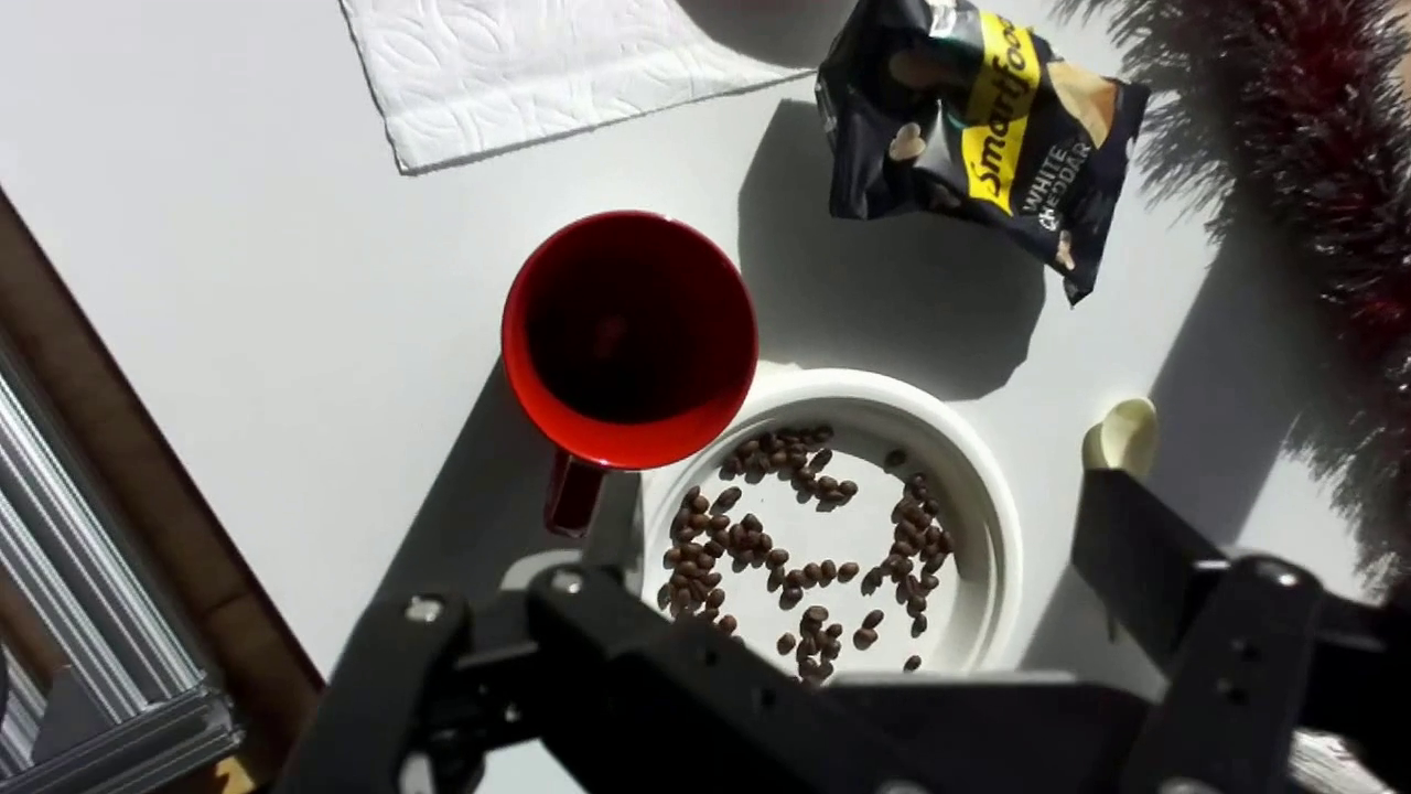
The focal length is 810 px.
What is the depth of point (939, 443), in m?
0.43
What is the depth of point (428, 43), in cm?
34.9
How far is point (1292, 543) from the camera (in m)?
0.51
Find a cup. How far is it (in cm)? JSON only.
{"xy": [629, 334], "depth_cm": 36.5}
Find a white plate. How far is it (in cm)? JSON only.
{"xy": [884, 415], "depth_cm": 42.0}
